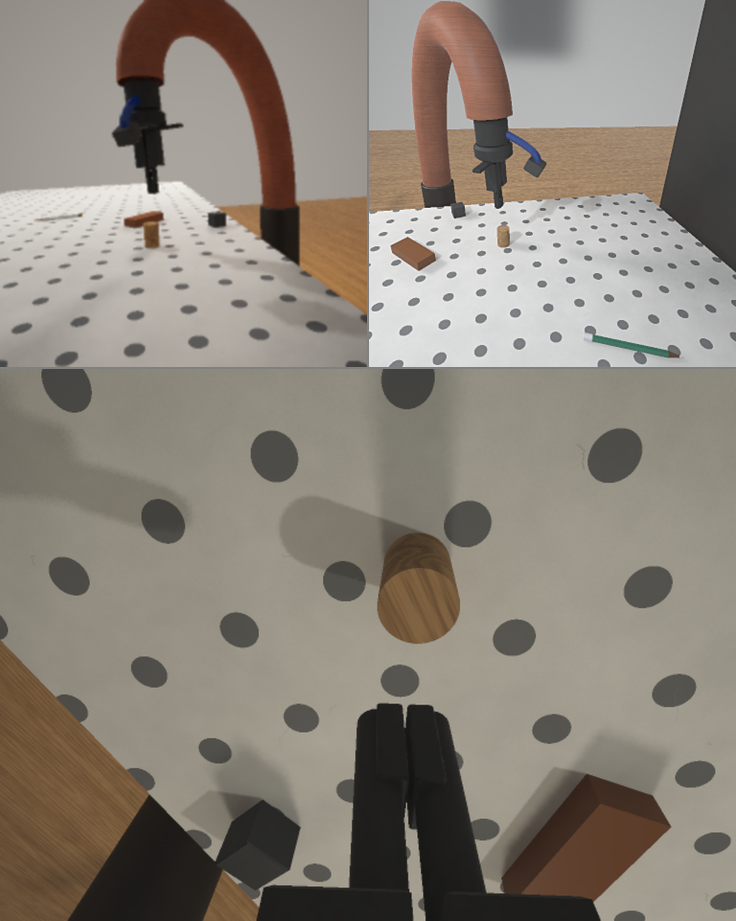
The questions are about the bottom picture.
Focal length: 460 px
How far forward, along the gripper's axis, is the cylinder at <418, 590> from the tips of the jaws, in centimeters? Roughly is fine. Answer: The remaining forward travel before the fingers are even with the cylinder at <418, 590> is 5 cm.
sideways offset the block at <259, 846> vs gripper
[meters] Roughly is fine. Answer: The TCP must translate sideways to align with the block at <259, 846>, by 0.06 m left.
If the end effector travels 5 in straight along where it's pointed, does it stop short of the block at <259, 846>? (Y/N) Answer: N
